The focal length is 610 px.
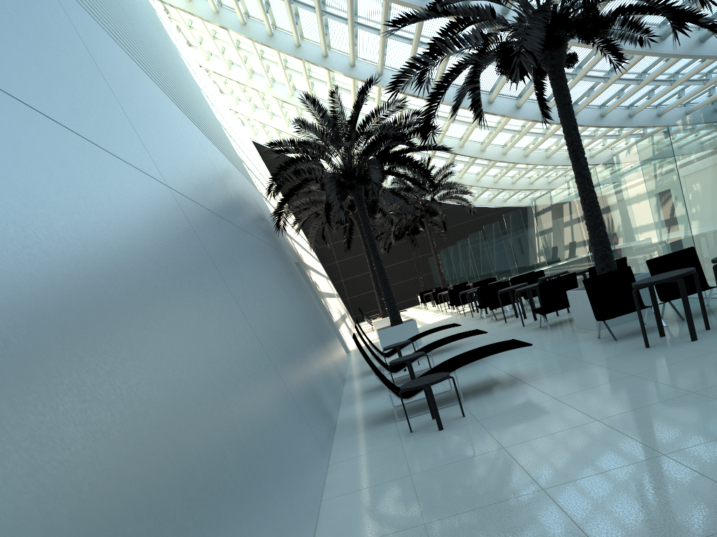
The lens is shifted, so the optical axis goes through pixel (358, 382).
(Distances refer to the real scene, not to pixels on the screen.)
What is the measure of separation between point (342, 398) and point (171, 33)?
51.3ft

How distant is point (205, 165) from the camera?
9980 mm

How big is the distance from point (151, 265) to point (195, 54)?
26.2 meters

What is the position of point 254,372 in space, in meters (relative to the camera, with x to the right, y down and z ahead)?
(-0.93, -0.09, 5.45)

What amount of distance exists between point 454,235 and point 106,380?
38.7 m

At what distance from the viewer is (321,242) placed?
39.6m

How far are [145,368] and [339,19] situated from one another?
17.7 meters

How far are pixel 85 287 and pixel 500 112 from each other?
20.6m

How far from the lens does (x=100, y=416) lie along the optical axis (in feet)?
8.11

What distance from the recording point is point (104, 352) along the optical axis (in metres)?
2.81

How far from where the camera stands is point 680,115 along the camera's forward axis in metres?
20.6

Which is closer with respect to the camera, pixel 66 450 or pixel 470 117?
pixel 66 450

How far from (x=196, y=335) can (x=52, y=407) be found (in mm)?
2218

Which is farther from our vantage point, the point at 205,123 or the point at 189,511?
the point at 205,123

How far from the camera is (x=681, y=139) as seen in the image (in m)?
8.83

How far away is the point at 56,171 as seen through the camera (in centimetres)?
345

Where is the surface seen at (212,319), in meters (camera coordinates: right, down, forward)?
(-1.21, -0.52, 5.04)

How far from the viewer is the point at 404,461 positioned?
18.6 feet

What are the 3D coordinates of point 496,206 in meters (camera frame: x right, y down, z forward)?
(8.77, -11.19, 38.89)

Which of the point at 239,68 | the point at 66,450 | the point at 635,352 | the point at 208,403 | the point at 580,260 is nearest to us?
the point at 66,450

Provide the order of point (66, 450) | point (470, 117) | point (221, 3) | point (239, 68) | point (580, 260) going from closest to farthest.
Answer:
1. point (66, 450)
2. point (580, 260)
3. point (221, 3)
4. point (470, 117)
5. point (239, 68)

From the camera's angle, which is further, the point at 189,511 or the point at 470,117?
the point at 470,117

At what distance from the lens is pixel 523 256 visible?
1770cm
